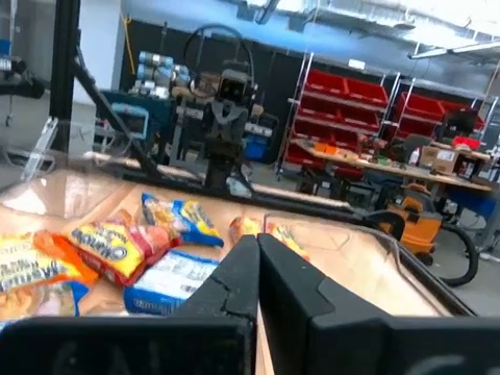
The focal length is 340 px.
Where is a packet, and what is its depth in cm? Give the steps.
Position in the image: (179, 215)
Edges: (144, 214), (213, 225)
Size in the image = sqrt((213 - 144)^2 + (225 - 214)^2) = 70 px
Real size ≈ 11.4 cm
Distance from the camera = focal length * real size / size in the image = 340 * 11.4 / 70 = 55.4 cm
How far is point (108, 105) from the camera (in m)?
0.720
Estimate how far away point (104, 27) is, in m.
4.980
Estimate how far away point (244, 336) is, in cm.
3.5
